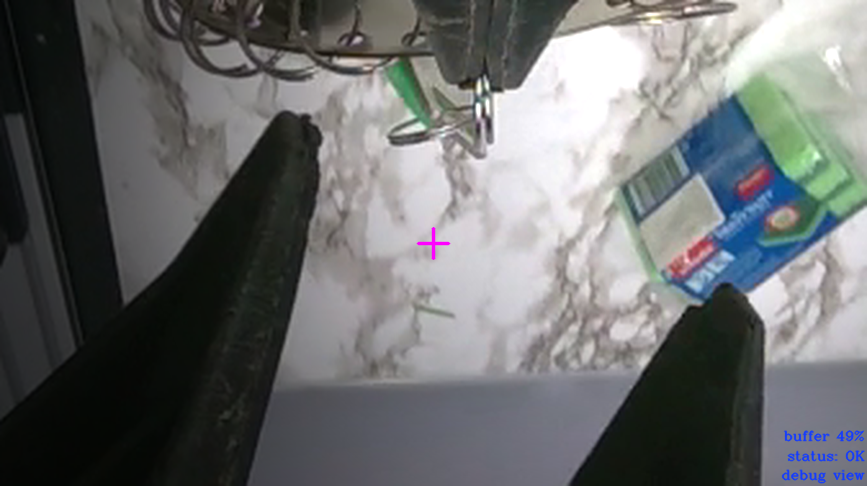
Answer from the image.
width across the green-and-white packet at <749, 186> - 5 in
